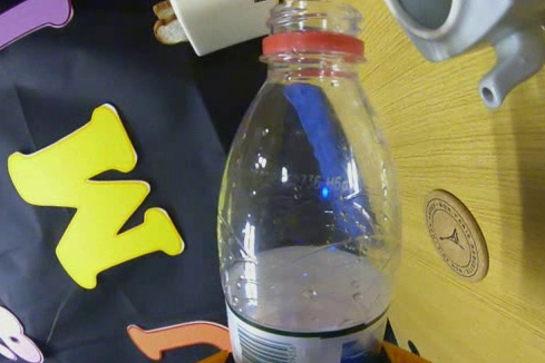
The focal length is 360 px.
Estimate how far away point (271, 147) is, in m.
0.096
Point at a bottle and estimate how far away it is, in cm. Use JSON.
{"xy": [307, 227], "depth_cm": 9.5}
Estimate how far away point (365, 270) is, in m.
0.101
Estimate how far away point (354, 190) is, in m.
0.097
